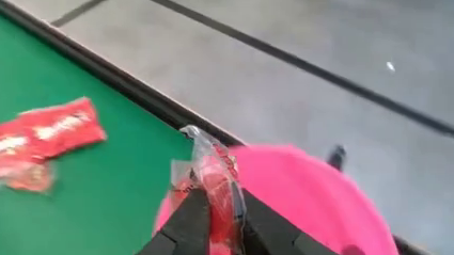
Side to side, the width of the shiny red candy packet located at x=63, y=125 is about 7.5 centimeters.
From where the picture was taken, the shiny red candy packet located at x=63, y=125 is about 39.9 centimeters away.
